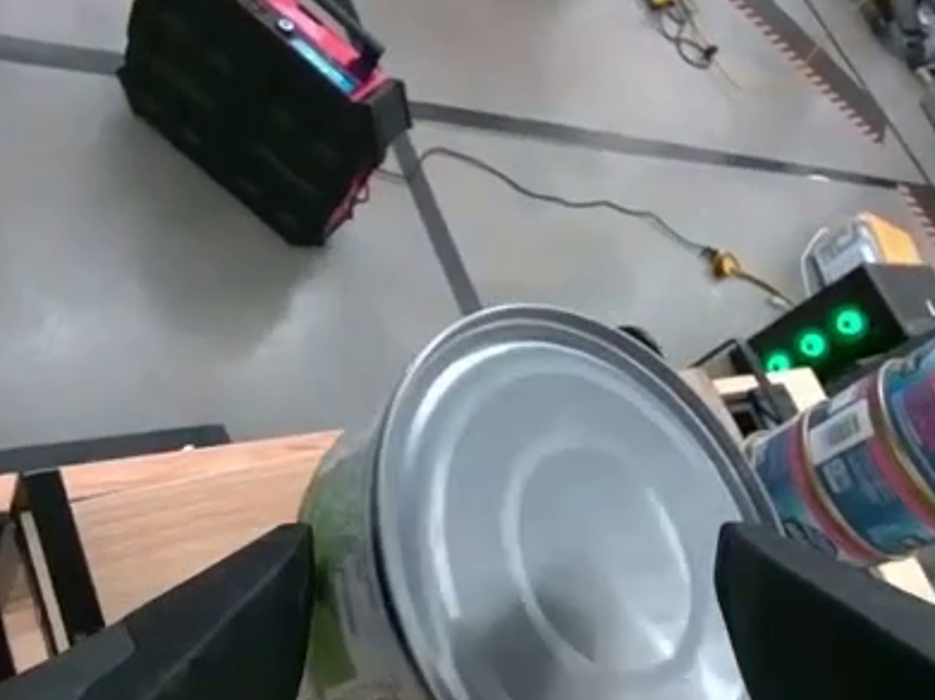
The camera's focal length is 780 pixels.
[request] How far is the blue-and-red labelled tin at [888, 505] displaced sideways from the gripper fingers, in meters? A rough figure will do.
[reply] 0.18m right
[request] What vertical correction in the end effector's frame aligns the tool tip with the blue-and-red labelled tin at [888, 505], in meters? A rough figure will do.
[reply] 0.09m down
